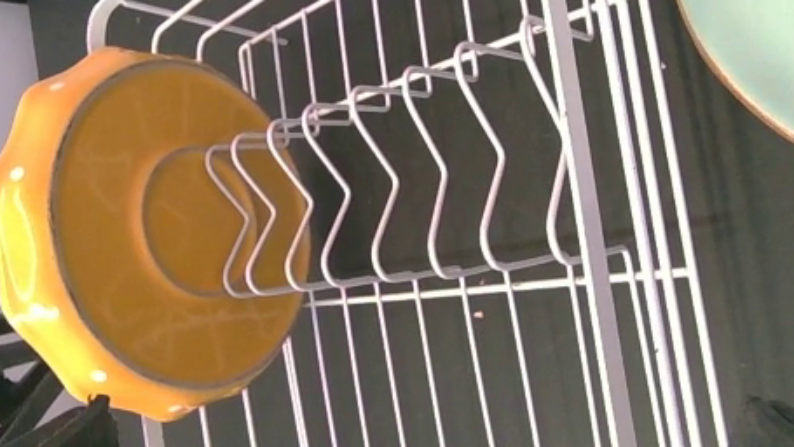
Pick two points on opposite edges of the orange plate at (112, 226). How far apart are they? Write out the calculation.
Real span ≈ 18.0 cm
Edges: (103, 49), (173, 418)
Apparent span = sqrt((173 - 103)^2 + (418 - 49)^2) = 376 px
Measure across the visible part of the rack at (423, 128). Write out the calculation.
Real span ≈ 22.0 cm
Edges: (231, 252), (680, 173)
Apparent span = sqrt((680 - 231)^2 + (252 - 173)^2) = 456 px
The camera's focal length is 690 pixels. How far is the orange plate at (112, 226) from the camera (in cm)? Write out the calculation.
Distance from the camera = focal length * real span / apparent span = 690 * 18.0 / 376 = 33.0 cm
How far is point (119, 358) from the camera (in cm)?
30.0
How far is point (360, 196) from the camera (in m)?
0.415
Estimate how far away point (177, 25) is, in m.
0.552
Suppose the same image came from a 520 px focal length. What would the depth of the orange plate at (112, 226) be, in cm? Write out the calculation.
Distance from the camera = focal length * real span / apparent span = 520 * 18.0 / 376 = 24.9 cm
